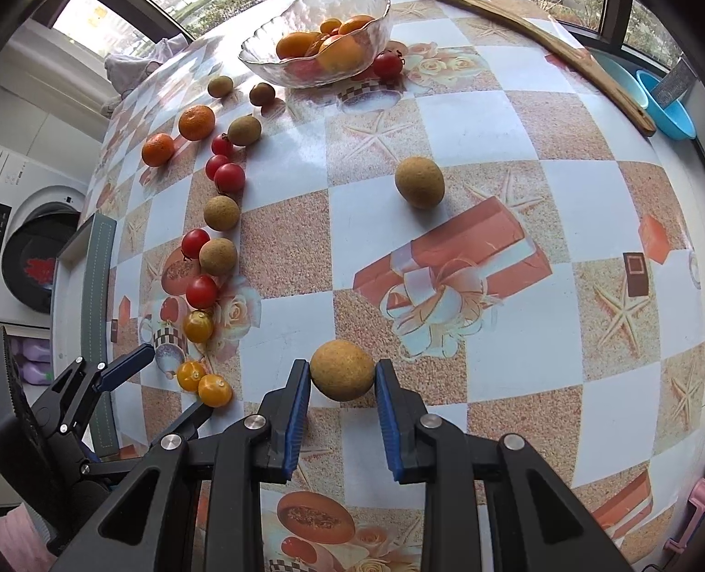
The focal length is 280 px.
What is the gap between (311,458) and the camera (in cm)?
13.8

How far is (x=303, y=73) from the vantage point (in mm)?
154

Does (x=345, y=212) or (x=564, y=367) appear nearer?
(x=564, y=367)

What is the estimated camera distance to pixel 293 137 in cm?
18.3

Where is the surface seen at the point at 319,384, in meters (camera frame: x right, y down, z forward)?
(-0.014, 0.041, 0.111)

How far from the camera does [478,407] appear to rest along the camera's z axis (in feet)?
0.391

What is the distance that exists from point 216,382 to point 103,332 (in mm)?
209

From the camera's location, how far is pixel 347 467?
0.432ft

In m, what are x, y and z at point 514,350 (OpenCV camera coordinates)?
(0.080, 0.031, 0.119)

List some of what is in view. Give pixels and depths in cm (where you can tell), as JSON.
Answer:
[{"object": "wooden strip", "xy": [577, 59]}, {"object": "blue basin", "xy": [667, 113]}, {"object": "round brown fruit", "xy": [344, 370], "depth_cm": 10.8}, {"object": "washing machine", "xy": [27, 260]}]

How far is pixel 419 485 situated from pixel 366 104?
24.1 cm

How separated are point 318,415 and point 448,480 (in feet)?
0.340

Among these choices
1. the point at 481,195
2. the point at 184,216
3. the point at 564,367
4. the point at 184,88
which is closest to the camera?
the point at 564,367

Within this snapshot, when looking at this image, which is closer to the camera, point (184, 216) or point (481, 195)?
point (481, 195)

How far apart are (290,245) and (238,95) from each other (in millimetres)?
193

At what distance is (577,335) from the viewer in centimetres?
10.8

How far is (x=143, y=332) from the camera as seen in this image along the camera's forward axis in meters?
0.200

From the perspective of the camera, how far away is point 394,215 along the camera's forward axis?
0.491 feet
